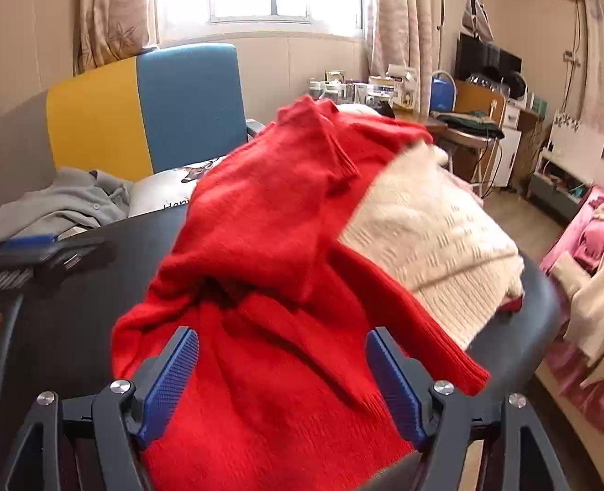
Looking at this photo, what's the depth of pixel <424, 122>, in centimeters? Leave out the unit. 115.2
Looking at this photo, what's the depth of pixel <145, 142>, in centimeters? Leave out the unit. 84.3
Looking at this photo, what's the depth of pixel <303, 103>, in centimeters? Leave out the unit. 30.2
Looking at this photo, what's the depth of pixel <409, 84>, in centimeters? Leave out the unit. 117.0
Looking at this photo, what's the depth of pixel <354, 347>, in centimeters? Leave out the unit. 24.2
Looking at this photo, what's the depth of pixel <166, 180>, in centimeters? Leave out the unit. 78.0
